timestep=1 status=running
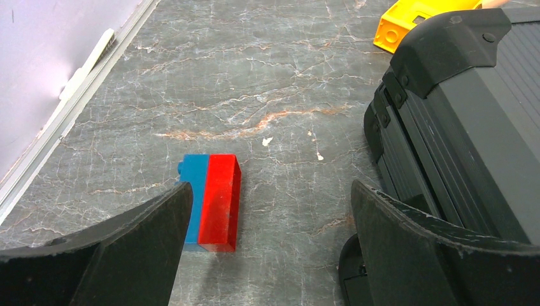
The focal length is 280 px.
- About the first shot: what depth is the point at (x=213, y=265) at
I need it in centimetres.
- Roughly 19.4 centimeters.
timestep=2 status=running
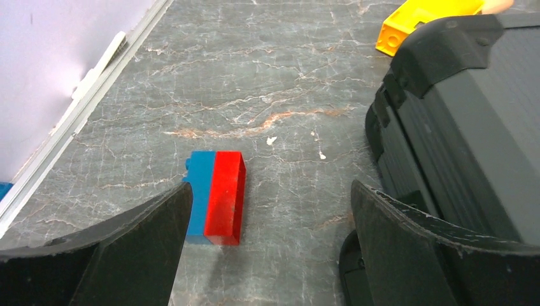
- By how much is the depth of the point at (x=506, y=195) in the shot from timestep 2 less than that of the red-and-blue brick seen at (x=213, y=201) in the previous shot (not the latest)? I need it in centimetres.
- 7.4 centimeters.
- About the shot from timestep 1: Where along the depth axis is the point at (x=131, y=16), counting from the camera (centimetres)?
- Roughly 36.4 centimeters.
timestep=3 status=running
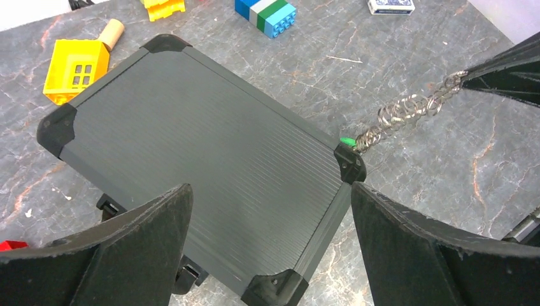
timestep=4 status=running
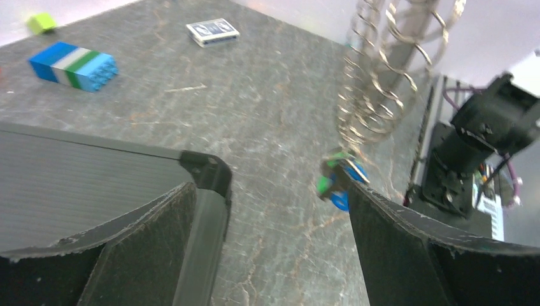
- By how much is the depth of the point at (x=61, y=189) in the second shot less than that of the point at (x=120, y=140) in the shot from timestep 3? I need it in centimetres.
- 6.1 centimeters.
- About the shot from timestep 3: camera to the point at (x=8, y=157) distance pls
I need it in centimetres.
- Roughly 37.8 centimeters.
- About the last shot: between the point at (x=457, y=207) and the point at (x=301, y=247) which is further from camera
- The point at (x=457, y=207).
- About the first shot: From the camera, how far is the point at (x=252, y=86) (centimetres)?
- Roughly 27.1 centimeters.
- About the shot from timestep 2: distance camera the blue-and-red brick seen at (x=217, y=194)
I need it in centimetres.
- Roughly 19.1 centimeters.
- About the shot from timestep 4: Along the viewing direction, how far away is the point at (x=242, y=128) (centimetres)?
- Roughly 43.0 centimeters.
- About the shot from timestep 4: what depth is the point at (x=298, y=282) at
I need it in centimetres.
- Roughly 29.3 centimeters.
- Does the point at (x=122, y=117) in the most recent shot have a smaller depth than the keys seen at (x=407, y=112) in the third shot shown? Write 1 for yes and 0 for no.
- 0
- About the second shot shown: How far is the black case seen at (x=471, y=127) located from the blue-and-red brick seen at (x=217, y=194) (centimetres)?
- Roughly 15.1 centimeters.
